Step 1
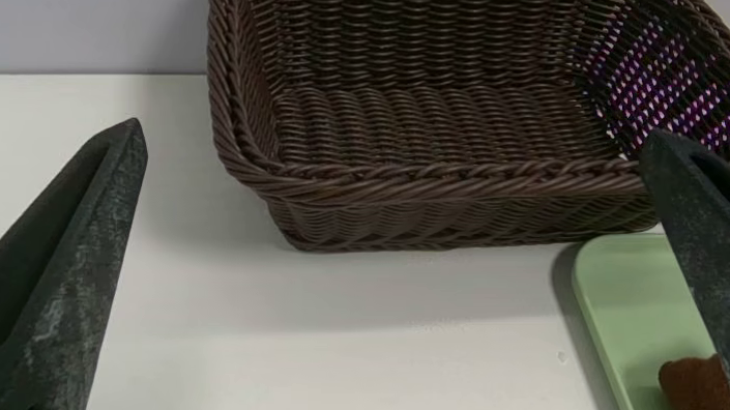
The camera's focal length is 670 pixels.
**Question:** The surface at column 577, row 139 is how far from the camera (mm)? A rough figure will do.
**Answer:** 457

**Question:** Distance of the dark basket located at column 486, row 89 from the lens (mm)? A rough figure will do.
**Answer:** 478

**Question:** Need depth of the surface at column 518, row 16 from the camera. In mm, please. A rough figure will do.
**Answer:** 451

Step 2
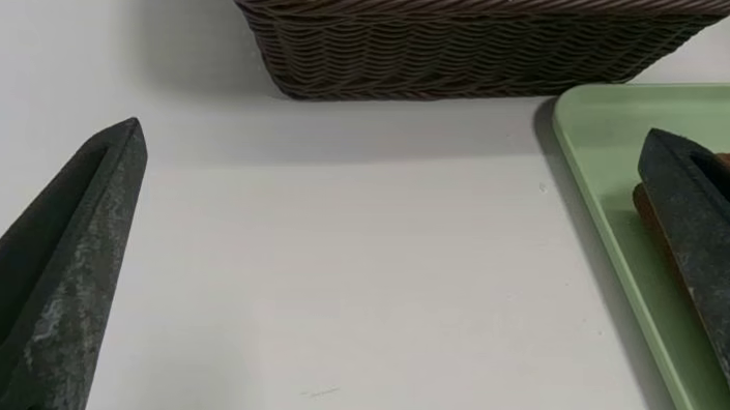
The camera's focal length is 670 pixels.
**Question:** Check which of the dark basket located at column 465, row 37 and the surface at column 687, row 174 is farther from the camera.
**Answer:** dark basket located at column 465, row 37

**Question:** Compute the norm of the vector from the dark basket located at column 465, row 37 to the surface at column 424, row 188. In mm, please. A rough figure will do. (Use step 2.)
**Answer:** 83

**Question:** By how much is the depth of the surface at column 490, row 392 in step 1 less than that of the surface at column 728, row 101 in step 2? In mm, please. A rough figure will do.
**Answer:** 90

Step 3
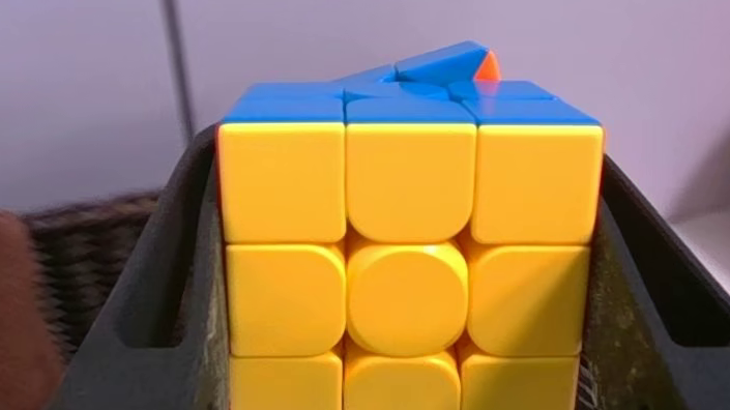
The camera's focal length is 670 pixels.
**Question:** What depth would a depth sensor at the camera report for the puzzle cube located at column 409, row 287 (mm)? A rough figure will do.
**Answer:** 115

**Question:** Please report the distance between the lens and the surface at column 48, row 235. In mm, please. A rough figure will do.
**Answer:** 273

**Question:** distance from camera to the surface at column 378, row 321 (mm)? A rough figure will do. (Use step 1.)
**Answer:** 360

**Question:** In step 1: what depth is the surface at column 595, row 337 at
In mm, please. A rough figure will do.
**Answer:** 357

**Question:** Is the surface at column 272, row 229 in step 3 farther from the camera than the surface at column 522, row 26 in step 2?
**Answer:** No.

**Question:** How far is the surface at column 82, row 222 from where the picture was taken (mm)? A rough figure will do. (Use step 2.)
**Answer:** 90

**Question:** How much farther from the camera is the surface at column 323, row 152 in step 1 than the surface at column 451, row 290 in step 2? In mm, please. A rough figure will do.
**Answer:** 93

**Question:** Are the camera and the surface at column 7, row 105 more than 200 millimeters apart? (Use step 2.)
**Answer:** Yes.

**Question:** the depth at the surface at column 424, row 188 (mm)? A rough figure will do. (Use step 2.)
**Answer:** 362

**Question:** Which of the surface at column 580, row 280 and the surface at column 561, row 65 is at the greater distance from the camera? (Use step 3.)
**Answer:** surface at column 561, row 65

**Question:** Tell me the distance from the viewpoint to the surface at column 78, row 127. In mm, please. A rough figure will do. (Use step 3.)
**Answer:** 268

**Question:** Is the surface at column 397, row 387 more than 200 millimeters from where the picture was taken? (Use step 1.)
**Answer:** Yes.

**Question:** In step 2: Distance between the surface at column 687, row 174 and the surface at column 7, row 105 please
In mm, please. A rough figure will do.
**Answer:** 366

